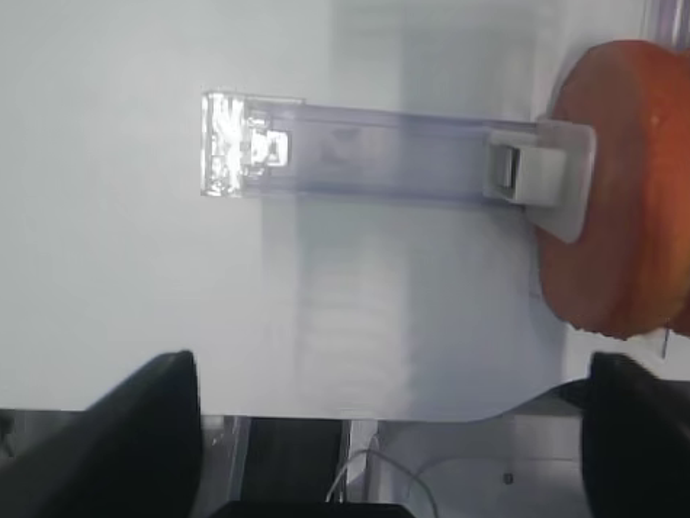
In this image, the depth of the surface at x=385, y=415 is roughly 302 millimetres.
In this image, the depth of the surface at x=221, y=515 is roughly 314 millimetres.
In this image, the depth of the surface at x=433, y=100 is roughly 268 millimetres.
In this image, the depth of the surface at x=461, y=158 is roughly 273 millimetres.
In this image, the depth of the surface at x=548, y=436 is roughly 549 millimetres.
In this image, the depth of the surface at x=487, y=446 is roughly 550 millimetres.
